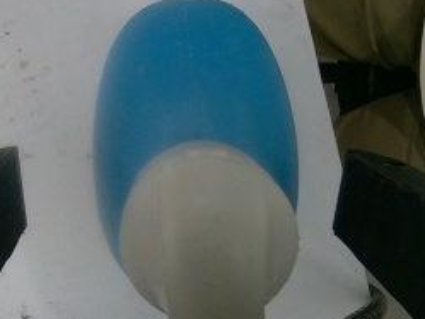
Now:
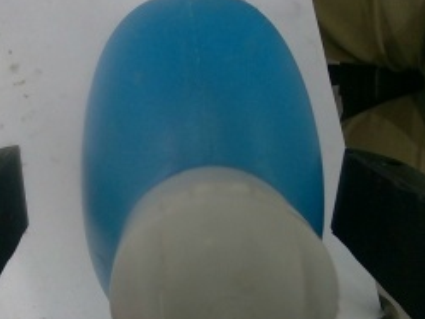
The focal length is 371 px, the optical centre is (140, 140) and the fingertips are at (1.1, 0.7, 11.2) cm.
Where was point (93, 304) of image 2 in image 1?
[97, 289]
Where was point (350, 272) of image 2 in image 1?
[342, 259]
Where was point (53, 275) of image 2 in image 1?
[60, 261]
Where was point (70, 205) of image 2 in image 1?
[77, 194]
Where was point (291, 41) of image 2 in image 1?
[275, 40]
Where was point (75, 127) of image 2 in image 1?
[81, 120]
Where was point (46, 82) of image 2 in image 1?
[54, 78]
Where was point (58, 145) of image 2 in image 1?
[65, 138]
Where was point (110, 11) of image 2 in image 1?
[115, 12]
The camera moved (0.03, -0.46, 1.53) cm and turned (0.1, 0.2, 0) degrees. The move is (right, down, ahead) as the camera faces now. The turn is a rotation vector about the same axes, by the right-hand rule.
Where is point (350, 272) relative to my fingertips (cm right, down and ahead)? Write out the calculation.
Match in image 1: (342, 259)
Lens distortion: small
With the camera's turn undone = (342, 259) rotated by (-0.1, -0.2, 0) degrees = (340, 259)
Disparity in y = 259 - 272 = -13 px
Pixels from centre = 259 - 140 = 119 px
Depth = (focal length * move down - pixels from centre * move ahead) / disparity = (371 * (-0.46) - 119 * 1.53) / (-13) = (-170.66 - 182.07) / (-13) = -352.73 / (-13) = 27.1 cm
Right of the camera ~ 15.5 cm
Down from the camera ~ 9.8 cm
From the fingertips = (right, down, depth) - fingertips = (15.5, 9.8, 27.1) - (1.1, 0.7, 11.2) = (14.4, 9.1, 15.9) cm
Would closing now pinch that exact spot? no
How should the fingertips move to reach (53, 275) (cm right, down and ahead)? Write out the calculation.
Match in image 1: (60, 261)
Lens distortion: small
With the camera's turn undone = (60, 261) rotated by (-0.1, -0.2, 0) degrees = (59, 262)
Disparity in y = 262 - 275 = -13 px
Pixels from centre = 262 - 140 = 122 px
Depth = (focal length * move down - pixels from centre * move ahead) / disparity = (371 * (-0.46) - 122 * 1.53) / (-13) = (-170.66 - 186.66) / (-13) = -357.32 / (-13) = 27.5 cm
Right of the camera = (x - centre x) * depth / focal length = (53 - 140) * 27.5 / 371 = -6.4 cm
Down from the camera = (y - centre y) * depth / focal length = (275 - 140) * 27.5 / 371 = 10.0 cm
From the fingertips = (right, down, depth) - fingertips = (-6.4, 10.0, 27.5) - (1.1, 0.7, 11.2) = (-7.5, 9.3, 16.3) cm
Would closing now pinch that exact spot? no
